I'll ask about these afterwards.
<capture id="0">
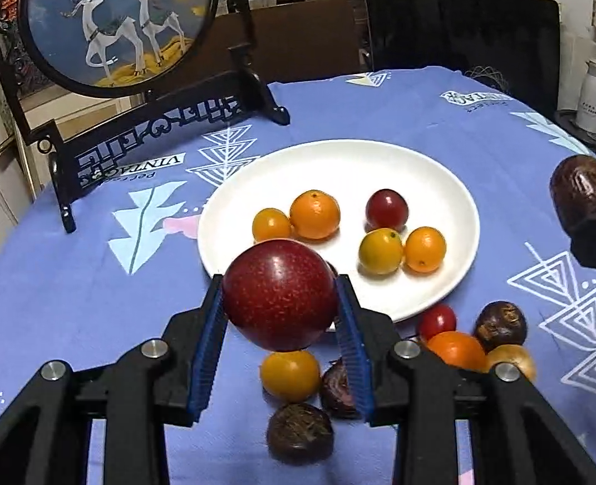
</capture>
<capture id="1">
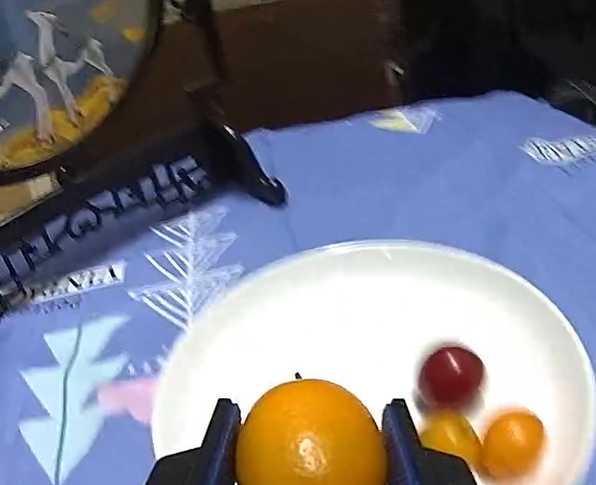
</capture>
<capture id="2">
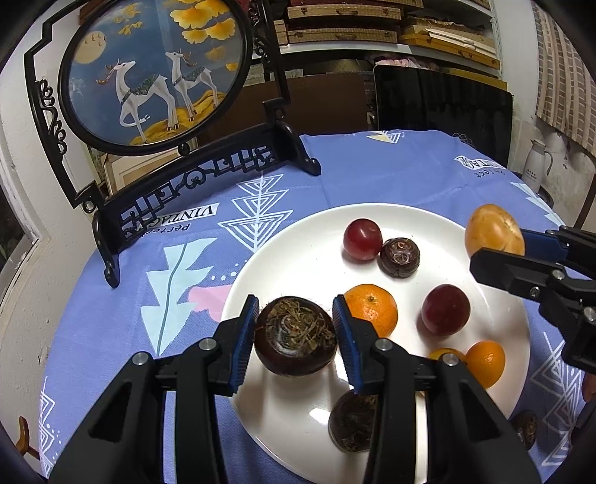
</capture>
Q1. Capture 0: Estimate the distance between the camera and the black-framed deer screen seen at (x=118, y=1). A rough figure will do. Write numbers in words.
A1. thirty-three centimetres

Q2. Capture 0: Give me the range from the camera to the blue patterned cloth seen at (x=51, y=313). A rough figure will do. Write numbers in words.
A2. twenty-eight centimetres

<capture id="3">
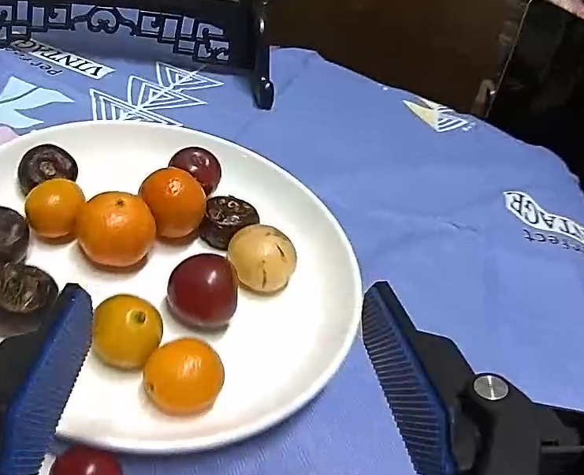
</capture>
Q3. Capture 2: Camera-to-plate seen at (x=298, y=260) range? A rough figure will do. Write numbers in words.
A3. twenty-two centimetres

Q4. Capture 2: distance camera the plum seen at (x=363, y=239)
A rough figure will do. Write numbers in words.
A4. twenty centimetres

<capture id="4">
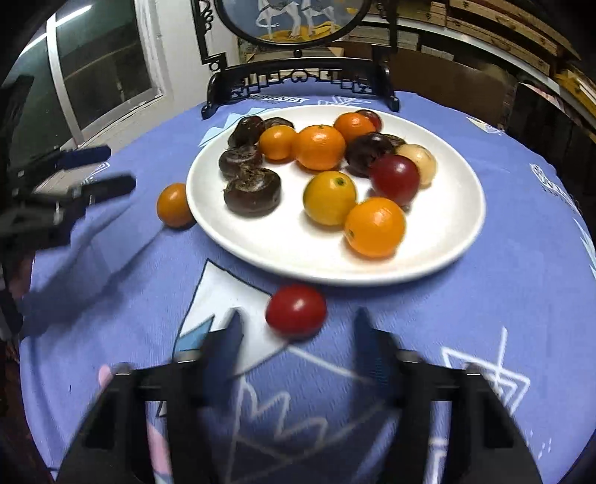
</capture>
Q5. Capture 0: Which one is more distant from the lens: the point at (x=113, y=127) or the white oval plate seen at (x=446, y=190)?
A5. the point at (x=113, y=127)

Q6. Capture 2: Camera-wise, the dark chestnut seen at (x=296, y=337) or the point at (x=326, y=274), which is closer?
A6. the dark chestnut seen at (x=296, y=337)

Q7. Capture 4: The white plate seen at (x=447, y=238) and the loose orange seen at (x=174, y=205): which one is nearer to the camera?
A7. the white plate

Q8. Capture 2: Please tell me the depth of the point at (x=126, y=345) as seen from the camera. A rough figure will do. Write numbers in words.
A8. eighteen centimetres

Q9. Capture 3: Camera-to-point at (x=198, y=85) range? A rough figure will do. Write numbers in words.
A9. fifty-one centimetres

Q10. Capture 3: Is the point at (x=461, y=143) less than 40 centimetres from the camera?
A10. no

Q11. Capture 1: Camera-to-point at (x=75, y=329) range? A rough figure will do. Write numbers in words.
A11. forty centimetres

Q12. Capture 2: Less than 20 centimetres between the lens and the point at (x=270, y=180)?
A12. no

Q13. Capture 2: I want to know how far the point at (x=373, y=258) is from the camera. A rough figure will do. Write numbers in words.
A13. twenty-two centimetres

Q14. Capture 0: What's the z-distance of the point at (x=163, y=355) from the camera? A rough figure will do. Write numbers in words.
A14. eight centimetres

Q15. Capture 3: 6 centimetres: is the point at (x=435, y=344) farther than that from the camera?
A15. yes

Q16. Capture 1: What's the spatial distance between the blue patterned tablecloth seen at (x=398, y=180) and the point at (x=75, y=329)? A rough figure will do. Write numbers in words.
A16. thirty-six centimetres

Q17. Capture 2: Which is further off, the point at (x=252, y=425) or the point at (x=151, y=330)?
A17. the point at (x=151, y=330)

